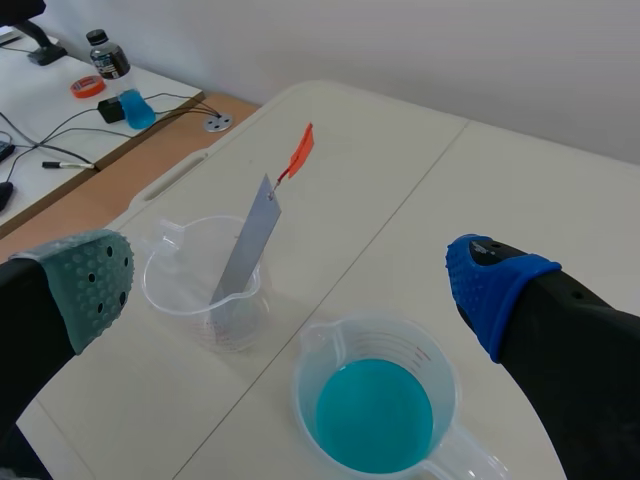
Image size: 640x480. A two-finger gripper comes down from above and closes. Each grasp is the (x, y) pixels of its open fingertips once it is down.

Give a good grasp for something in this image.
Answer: [[291, 152], [318, 156]]

